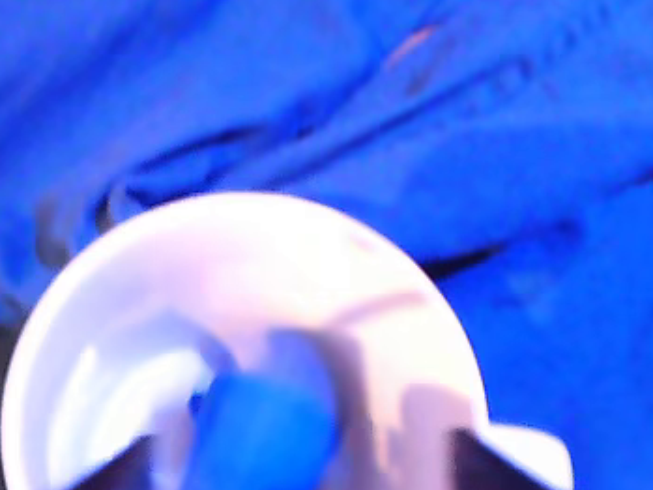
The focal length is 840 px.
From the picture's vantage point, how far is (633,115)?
0.22 metres

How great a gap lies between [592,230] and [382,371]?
0.12m

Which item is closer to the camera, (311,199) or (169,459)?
(169,459)

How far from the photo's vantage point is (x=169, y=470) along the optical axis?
0.14m

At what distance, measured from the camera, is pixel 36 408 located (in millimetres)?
129

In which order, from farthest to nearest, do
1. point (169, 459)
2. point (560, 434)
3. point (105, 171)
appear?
point (560, 434) > point (105, 171) > point (169, 459)

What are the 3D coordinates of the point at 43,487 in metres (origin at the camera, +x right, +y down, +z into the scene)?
(-0.043, 0.037, 0.125)

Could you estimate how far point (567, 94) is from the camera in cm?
23.0

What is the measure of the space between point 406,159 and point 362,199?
0.58 inches

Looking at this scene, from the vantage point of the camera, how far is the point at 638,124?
223 millimetres

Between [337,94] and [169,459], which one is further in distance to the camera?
[337,94]

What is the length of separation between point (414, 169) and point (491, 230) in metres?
0.02

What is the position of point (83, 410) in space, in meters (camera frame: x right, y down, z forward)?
(-0.039, 0.027, 0.134)

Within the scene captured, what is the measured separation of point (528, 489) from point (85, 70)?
0.522 feet

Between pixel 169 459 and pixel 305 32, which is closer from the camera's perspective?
pixel 169 459

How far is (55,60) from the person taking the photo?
20.9 centimetres

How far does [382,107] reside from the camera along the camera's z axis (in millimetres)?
225

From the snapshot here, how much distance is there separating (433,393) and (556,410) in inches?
3.88

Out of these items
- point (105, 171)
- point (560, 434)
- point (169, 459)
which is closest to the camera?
point (169, 459)

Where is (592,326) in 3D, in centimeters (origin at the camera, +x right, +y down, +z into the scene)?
(7.5, 2.3, 24.6)

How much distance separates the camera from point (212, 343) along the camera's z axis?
145mm

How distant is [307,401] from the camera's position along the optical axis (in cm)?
14.2

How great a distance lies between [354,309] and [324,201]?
0.07 m
